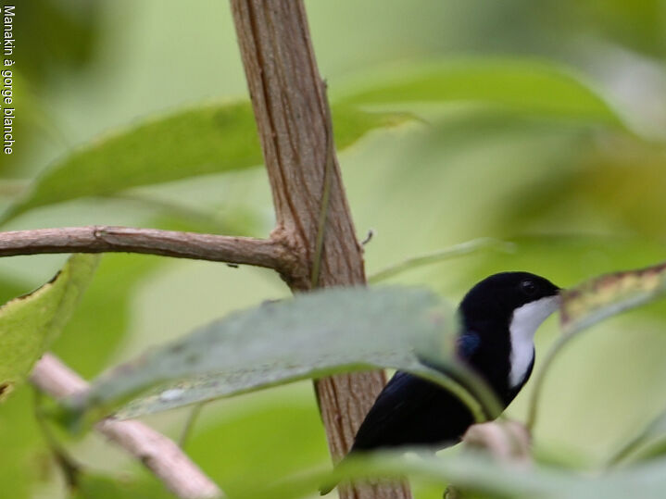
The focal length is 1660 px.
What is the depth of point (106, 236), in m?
0.511
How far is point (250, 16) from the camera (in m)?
0.558
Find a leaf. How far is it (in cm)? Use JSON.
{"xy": [599, 497], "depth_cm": 33.6}
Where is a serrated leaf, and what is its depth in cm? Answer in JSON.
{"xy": [283, 348], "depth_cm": 39.2}
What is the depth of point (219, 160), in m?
0.640
